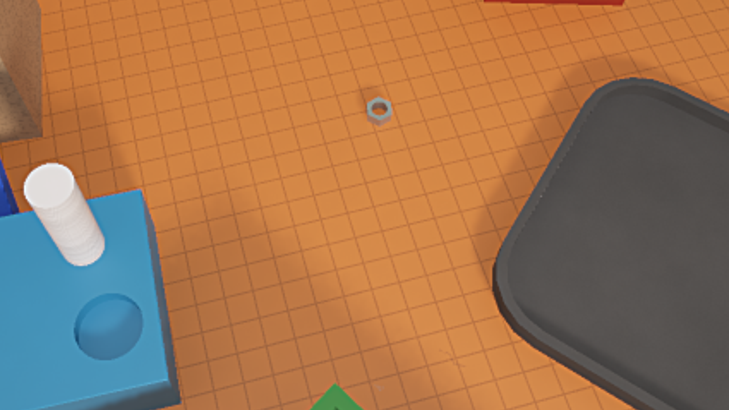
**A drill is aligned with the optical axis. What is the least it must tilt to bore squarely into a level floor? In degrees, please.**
about 26°

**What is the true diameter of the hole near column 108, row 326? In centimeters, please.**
about 3 centimeters

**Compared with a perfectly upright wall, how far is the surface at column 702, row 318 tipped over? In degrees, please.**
about 90°

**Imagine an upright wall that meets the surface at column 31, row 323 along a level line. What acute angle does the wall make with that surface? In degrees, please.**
about 90°

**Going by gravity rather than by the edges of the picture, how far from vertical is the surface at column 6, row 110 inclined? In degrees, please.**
about 0°

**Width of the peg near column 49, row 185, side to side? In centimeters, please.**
about 2 centimeters

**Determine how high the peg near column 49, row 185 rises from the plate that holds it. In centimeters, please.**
about 6 centimeters

